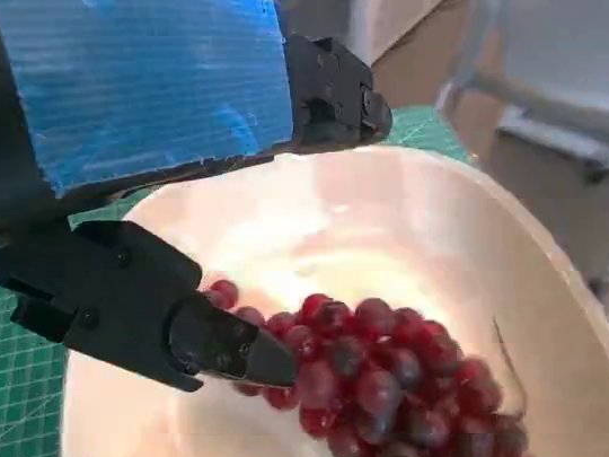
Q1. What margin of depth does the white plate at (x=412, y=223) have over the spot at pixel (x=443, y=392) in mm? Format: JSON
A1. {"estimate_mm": 91}

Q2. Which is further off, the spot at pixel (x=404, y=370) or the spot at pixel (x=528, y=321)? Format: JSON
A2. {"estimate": "spot at pixel (x=528, y=321)"}

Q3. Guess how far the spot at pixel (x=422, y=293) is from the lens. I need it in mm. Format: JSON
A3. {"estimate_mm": 272}

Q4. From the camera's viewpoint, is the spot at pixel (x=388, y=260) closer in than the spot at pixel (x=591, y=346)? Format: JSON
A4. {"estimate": false}

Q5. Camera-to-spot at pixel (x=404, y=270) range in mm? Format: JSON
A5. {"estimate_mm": 284}

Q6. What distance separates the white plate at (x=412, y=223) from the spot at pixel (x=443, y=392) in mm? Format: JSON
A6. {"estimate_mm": 119}

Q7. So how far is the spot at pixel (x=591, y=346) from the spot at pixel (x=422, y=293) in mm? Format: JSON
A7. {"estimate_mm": 93}

